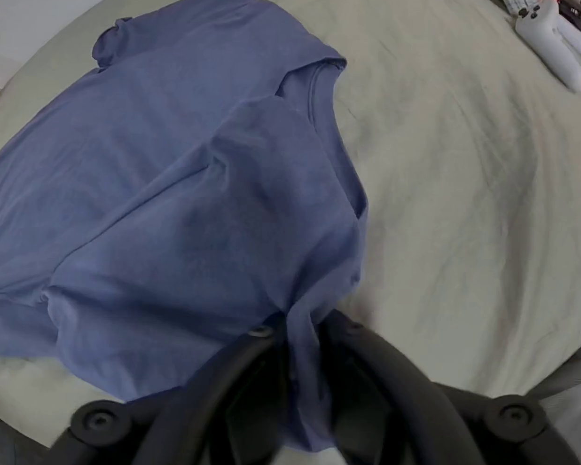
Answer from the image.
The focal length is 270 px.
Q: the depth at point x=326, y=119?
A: 15.4 cm or so.
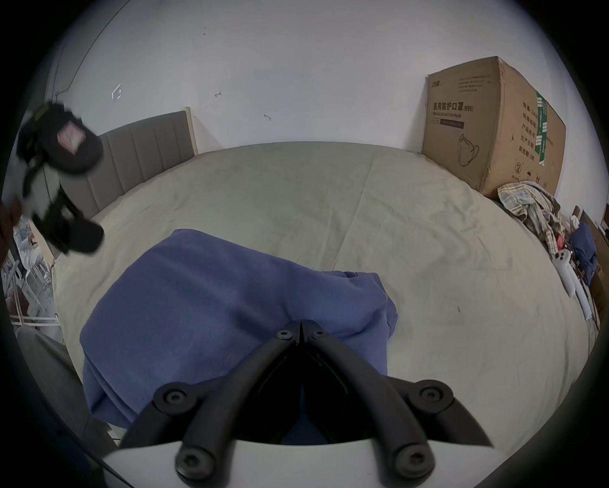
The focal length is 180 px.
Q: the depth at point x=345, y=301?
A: 10.9 cm or so.
